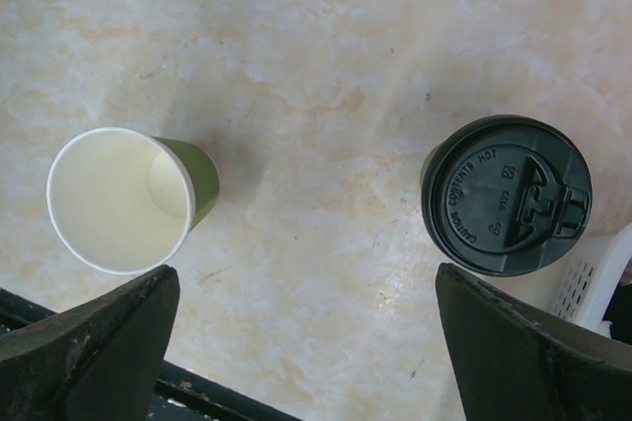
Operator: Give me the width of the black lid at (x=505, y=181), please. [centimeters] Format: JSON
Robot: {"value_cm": 8.6}
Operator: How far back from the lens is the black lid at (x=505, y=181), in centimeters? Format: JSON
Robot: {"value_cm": 23.0}
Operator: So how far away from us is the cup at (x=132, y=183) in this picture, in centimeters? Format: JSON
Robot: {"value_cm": 35.1}
